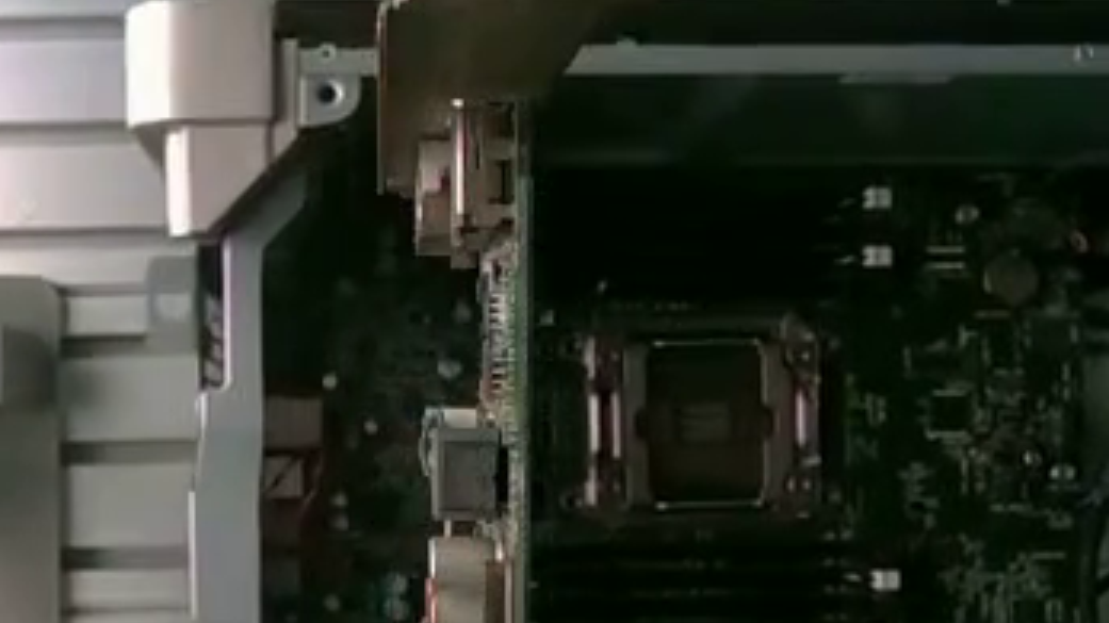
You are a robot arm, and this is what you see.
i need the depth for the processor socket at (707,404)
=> approximately 0.455 m
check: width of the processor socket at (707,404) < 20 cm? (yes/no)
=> yes
